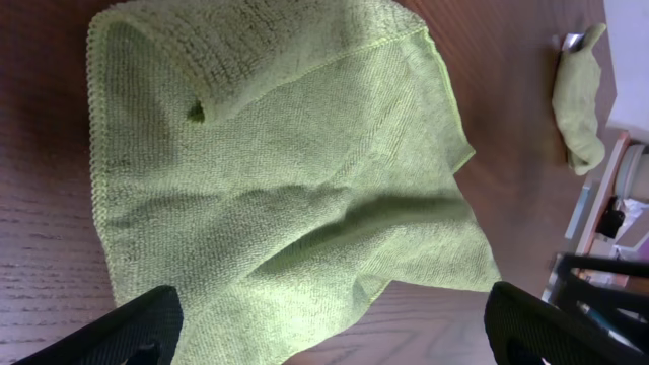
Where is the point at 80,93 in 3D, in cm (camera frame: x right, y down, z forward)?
(-9.0, -3.3, 11.8)

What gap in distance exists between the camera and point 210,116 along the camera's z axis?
5.19 inches

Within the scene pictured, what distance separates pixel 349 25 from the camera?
179 mm

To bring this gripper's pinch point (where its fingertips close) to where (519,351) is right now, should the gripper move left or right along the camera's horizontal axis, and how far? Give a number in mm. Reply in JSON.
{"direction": "right", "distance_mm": 46}

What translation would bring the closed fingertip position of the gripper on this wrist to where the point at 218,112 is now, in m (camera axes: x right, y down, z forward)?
(-0.043, -0.062, 0.037)

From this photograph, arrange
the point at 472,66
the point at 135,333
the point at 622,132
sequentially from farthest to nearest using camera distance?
the point at 622,132 > the point at 472,66 > the point at 135,333

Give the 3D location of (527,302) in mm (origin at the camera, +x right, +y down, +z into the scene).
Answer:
(47, 28, 76)

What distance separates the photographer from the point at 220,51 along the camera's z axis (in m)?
0.12

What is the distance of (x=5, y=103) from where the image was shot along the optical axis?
0.349 feet

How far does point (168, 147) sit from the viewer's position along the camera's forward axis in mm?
136

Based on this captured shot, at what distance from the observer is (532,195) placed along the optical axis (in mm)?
538

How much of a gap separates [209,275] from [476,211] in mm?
329

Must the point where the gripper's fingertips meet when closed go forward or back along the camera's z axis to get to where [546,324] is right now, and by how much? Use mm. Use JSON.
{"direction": "back", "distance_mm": 27}

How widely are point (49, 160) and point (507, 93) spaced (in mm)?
403

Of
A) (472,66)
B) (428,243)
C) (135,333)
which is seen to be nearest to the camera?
(135,333)

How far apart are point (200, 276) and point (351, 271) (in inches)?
3.86

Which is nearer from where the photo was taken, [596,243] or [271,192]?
[271,192]

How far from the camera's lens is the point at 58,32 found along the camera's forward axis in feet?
0.36

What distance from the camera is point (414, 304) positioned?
0.35 metres

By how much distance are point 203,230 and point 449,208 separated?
0.639ft

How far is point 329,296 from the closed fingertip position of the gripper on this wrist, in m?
0.12

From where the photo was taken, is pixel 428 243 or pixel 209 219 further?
pixel 428 243

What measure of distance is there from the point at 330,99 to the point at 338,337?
19.1 centimetres

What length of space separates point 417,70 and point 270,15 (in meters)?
0.13

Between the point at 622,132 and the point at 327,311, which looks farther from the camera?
the point at 622,132

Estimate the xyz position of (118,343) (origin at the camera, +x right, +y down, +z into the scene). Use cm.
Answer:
(-4.7, 3.6, 7.3)

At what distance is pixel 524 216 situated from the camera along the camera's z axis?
538 mm
